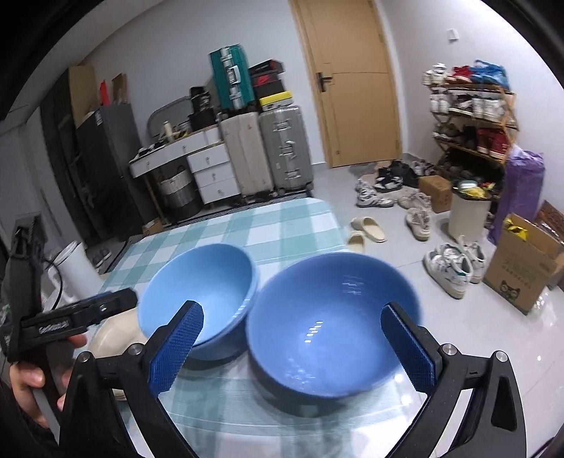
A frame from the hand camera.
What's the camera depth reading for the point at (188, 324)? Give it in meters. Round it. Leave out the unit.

0.09

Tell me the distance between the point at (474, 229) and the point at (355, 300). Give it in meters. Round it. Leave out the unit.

1.30

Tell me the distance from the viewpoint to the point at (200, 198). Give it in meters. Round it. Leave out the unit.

2.47

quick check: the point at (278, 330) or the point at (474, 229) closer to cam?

point at (278, 330)

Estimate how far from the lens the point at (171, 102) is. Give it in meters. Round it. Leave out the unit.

2.00

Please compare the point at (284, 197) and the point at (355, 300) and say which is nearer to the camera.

point at (355, 300)

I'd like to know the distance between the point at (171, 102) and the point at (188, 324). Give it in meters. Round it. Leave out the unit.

3.04

